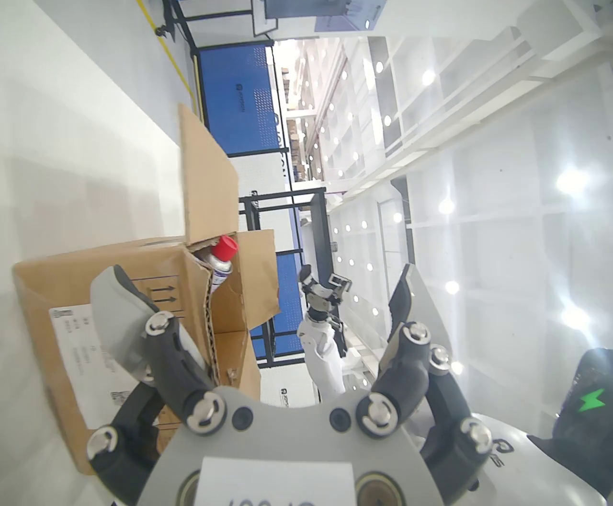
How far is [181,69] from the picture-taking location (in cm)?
243.7

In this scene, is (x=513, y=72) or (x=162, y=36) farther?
(x=513, y=72)

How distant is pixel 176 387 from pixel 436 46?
17.998 feet

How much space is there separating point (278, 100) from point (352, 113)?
243.1 centimetres

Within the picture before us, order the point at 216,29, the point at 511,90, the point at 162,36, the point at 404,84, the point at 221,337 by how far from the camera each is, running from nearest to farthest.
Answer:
the point at 221,337
the point at 162,36
the point at 216,29
the point at 511,90
the point at 404,84

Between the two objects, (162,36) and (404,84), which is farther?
(404,84)

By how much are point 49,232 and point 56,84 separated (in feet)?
0.59

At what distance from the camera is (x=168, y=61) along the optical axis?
83.62 inches

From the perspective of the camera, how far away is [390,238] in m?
5.36

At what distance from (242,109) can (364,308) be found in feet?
17.51

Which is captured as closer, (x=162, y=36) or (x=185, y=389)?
(x=185, y=389)

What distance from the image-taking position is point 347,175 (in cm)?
549.6

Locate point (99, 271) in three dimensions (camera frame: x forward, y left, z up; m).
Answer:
(0.192, 0.167, -0.012)

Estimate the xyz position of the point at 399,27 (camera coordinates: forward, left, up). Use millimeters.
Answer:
(2923, -1467, 3169)

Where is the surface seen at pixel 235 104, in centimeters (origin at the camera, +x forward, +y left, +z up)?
(299.2, 76.6, 203.7)

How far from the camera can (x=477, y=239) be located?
13.268ft

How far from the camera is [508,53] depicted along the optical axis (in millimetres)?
3025

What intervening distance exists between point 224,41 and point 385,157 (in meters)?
3.58

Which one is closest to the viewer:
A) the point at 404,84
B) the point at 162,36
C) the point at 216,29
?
the point at 162,36

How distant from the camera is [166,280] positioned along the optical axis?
0.648ft

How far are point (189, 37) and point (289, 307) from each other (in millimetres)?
3640

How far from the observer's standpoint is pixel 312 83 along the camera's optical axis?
15.169 feet

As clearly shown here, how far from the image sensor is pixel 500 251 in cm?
379.1
